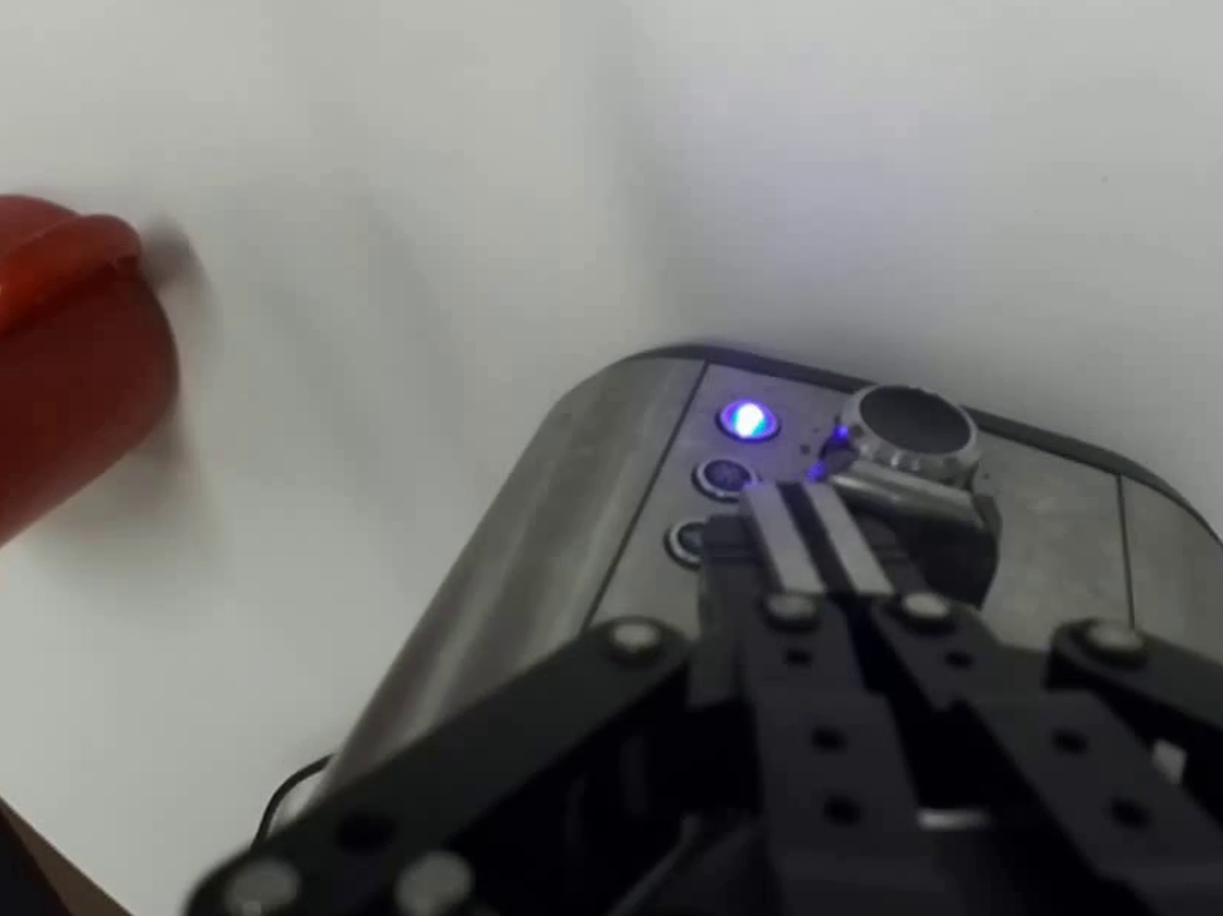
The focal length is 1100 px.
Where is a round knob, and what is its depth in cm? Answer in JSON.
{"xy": [906, 431], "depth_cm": 18.6}
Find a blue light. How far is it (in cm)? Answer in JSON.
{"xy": [746, 419], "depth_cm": 21.6}
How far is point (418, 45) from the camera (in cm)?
25.5
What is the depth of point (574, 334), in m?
0.276
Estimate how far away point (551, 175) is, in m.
0.259
